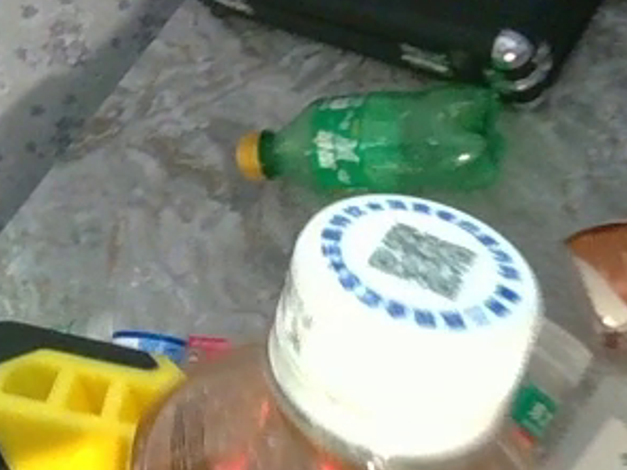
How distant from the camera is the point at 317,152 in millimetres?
483

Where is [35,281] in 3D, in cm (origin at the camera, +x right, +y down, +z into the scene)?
(-21.3, 3.6, 62.0)

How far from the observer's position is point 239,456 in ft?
0.355

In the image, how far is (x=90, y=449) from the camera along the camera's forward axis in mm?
166

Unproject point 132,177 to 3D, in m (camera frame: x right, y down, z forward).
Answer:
(-0.137, -0.043, 0.620)

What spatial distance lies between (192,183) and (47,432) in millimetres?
435

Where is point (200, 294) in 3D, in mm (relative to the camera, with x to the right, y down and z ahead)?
(-76, 40, 550)

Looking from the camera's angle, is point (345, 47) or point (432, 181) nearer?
point (432, 181)

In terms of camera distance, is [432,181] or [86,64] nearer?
[432,181]

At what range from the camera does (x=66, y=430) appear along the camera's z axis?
0.164 m

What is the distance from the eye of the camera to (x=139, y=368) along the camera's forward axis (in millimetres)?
178

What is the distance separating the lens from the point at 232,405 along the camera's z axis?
0.379 ft

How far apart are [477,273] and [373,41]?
446mm

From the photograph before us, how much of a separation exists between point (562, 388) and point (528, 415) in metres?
0.031

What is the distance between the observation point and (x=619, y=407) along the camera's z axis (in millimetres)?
365

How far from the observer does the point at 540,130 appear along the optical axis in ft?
1.617

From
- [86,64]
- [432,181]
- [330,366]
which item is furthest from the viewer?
[86,64]

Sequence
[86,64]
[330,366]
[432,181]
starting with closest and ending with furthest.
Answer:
[330,366], [432,181], [86,64]

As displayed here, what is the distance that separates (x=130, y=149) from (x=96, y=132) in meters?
0.045

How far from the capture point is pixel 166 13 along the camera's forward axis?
72.9cm

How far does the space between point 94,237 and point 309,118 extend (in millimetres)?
213

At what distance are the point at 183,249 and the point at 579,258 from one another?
278 mm
